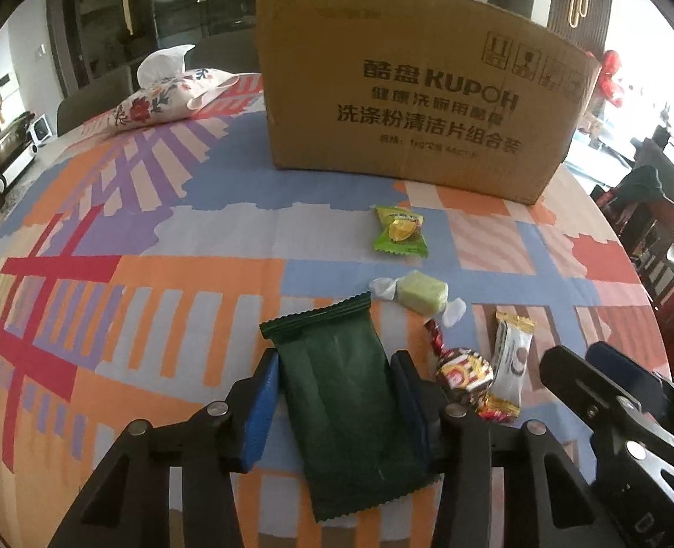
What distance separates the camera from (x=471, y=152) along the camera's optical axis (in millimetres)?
177

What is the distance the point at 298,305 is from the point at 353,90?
13.7cm

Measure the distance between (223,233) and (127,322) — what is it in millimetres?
85

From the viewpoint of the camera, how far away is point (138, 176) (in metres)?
0.227

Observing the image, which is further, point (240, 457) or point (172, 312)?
point (172, 312)

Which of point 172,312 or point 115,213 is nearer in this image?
point 172,312

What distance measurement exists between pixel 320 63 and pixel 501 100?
0.118 meters

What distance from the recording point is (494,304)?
14.5cm

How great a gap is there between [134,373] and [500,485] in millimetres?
191

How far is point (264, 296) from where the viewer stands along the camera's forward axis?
146 millimetres

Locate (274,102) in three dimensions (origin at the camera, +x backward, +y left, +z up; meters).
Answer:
(-0.164, 0.042, 0.118)

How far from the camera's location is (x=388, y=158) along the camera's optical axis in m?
0.196

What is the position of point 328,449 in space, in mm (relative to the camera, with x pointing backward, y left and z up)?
(-95, 3, -68)

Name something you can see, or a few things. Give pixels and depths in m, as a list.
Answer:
- white bar [512,359]: 0.115 m
- light green packet [399,235]: 0.158 m
- floral tissue pouch [170,89]: 0.274 m
- dark green snack packet [340,396]: 0.106 m
- red-gold candy [463,368]: 0.104 m
- cardboard box [413,93]: 0.149 m

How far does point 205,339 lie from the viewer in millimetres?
130

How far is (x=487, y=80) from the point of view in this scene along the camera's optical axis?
0.127 m

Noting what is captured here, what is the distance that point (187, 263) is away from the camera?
158mm

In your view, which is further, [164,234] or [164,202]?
[164,202]
